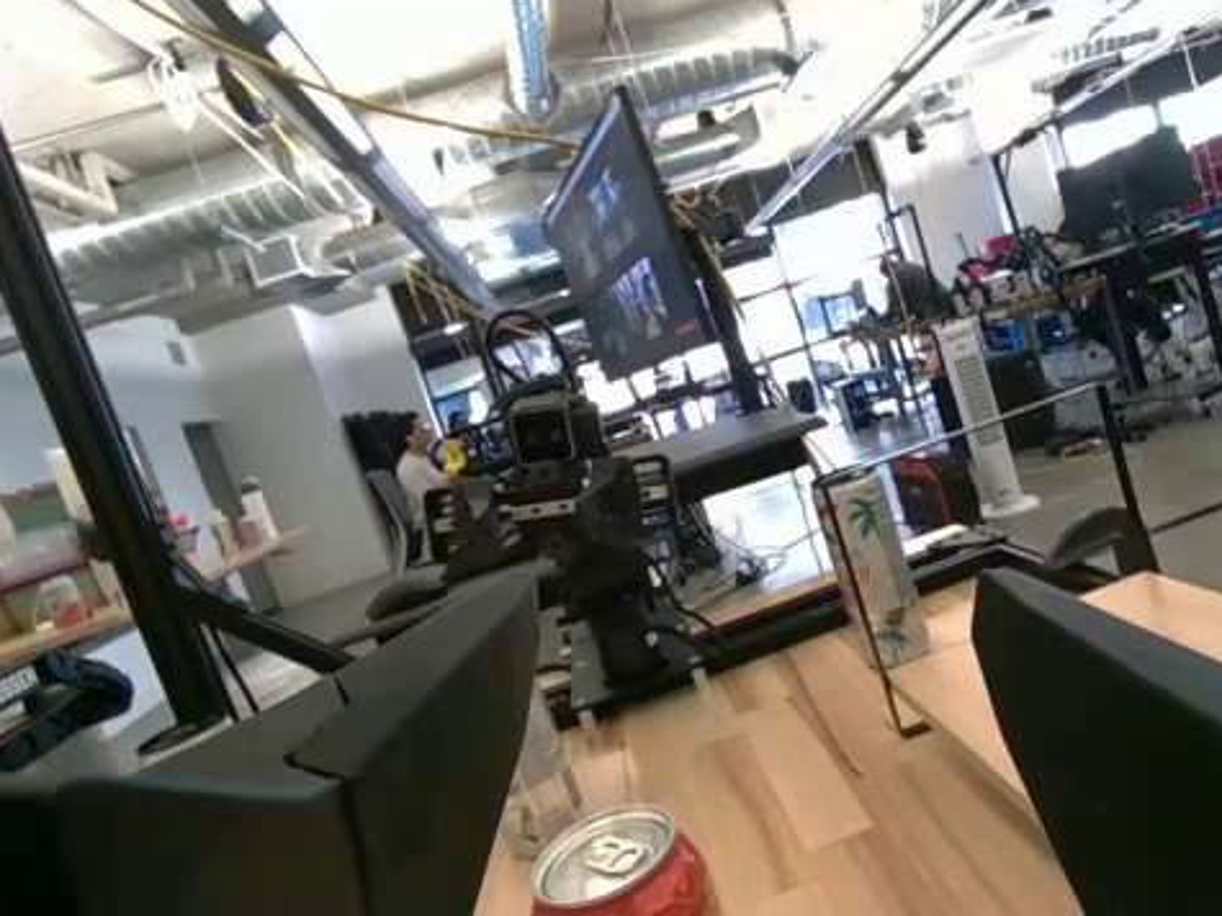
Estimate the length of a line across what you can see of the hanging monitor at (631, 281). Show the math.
Actual size: about 35.5 cm
Endpoints: (581, 150), (662, 362)
Apparent size = sqrt((662 - 581)^2 + (362 - 150)^2) = 227 px
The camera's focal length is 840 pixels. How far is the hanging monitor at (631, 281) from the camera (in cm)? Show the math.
Distance from the camera = focal length * actual size / apparent size = 840 * 35.5 / 227 = 131.4 cm
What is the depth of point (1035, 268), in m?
4.763
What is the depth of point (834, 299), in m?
5.203
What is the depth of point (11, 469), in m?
3.991
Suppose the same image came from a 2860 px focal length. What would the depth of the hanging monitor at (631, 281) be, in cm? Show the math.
Distance from the camera = focal length * actual size / apparent size = 2860 * 35.5 / 227 = 447.3 cm
